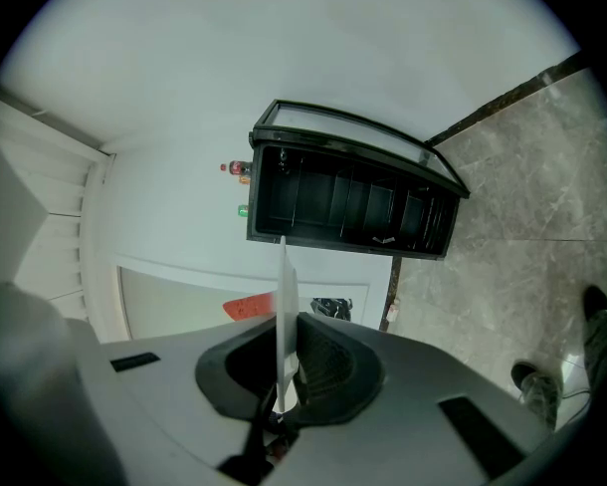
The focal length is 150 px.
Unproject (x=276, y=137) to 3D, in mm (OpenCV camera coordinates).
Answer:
(-86, -341, 423)

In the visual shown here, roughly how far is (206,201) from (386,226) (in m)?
1.142

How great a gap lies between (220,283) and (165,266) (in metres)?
0.444

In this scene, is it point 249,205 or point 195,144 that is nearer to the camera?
point 249,205

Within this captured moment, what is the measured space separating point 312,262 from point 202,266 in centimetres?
72.1

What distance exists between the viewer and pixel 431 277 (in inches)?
30.81

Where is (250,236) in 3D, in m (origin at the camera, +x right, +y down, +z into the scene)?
(-0.202, -0.024, 0.550)

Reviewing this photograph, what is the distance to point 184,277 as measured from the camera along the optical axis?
33.43 inches

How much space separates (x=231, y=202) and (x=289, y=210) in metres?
0.354

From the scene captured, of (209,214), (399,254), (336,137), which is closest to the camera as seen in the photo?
(336,137)

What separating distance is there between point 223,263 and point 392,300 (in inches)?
49.79

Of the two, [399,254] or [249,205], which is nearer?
[249,205]

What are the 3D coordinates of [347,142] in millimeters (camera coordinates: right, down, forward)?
(149, -330, 434)

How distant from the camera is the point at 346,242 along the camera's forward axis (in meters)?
0.599

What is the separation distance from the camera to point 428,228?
0.761 m

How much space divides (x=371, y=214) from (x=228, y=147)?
969 millimetres

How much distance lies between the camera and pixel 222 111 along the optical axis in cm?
65.5

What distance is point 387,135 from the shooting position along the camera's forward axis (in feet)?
2.215

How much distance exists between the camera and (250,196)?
509mm

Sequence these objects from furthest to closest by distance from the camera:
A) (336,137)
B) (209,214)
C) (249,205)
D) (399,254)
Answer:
(209,214) → (399,254) → (249,205) → (336,137)

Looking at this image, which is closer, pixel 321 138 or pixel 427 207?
pixel 321 138

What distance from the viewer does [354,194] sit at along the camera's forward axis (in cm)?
83.0

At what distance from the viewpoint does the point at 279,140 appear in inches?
17.47
